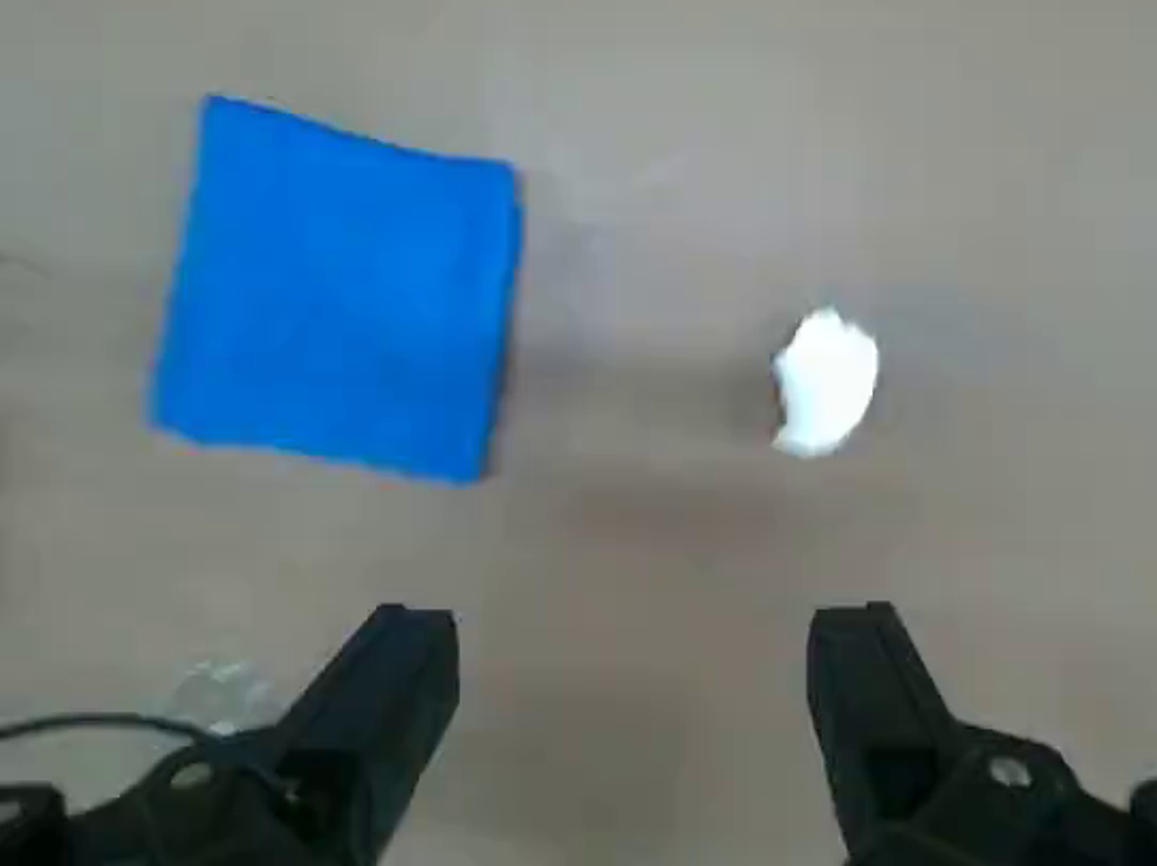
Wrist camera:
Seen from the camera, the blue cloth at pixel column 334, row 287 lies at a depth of 46 cm.
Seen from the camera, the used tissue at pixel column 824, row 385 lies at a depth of 47 cm.
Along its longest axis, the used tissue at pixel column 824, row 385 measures 9 cm.
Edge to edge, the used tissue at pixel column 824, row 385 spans 6 cm.
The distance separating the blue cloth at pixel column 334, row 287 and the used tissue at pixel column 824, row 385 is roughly 28 cm.
